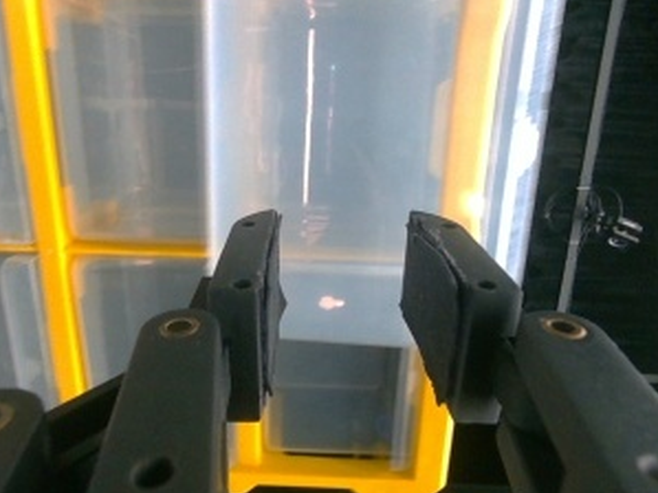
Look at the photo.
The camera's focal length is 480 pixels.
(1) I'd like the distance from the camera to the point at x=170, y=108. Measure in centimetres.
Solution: 21.3cm
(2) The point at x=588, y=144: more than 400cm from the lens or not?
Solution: no
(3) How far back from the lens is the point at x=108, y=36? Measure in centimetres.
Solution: 20.3cm
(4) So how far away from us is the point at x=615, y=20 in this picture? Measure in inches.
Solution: 77.9in
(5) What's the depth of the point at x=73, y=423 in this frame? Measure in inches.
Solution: 2.5in
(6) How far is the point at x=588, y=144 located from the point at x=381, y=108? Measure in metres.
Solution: 2.210m
